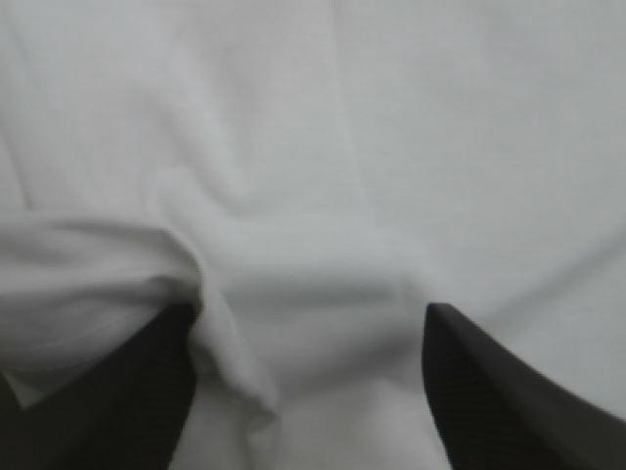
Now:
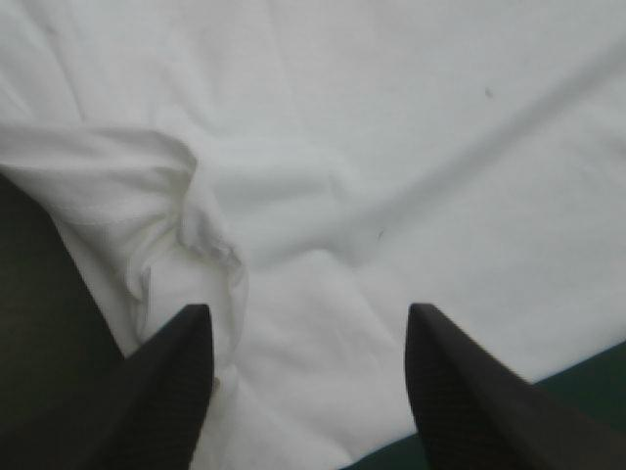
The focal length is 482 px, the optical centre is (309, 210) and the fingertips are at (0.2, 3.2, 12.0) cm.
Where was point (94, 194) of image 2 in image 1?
[56, 324]
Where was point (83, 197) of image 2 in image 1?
[38, 330]
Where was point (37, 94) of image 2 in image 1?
out of view
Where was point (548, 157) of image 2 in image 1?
out of view
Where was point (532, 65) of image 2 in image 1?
out of view
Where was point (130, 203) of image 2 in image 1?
[108, 328]
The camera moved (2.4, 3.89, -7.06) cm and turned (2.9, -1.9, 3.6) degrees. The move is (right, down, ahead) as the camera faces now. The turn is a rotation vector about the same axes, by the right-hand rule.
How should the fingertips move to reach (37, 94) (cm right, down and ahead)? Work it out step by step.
Match in image 1: out of view, so can't triangulate
Estimated depth ≈ 17.6 cm
Right of the camera = (x − centre x) × depth ÷ focal length = (37 − 309) × 17.6 ÷ 482 = -9.9 cm
Down from the camera = (y − centre y) × depth ÷ focal length = (94 − 210) × 17.6 ÷ 482 = -4.2 cm
From the fingertips = (right, down, depth) − fingertips = (-9.9, -4.2, 17.6) − (0.2, 3.2, 12.0) = (-10.1, -7.4, 5.6) cm
Between the fingers? no
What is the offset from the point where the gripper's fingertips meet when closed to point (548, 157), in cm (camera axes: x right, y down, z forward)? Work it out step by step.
Match in image 1: out of view, so can't triangulate
Estimated depth ≈ 22.8 cm
Right of the camera = (x − centre x) × depth ÷ focal length = (548 − 309) × 22.8 ÷ 482 = 11.3 cm
Down from the camera = (y − centre y) × depth ÷ focal length = (157 − 210) × 22.8 ÷ 482 = -2.5 cm
From the fingertips = (right, down, depth) − fingertips = (11.3, -2.5, 22.8) − (0.2, 3.2, 12.0) = (11.1, -5.7, 10.8) cm
Between the fingers? no
